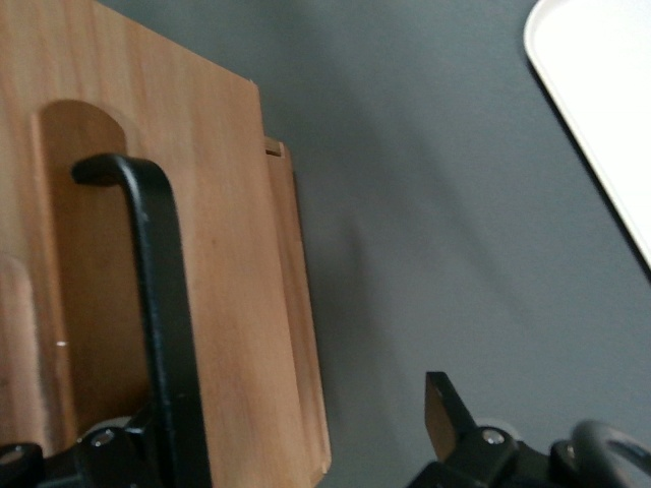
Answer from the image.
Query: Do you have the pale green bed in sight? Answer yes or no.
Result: no
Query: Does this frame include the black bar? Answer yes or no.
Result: yes
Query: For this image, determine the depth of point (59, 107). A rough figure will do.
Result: roughly 137 mm
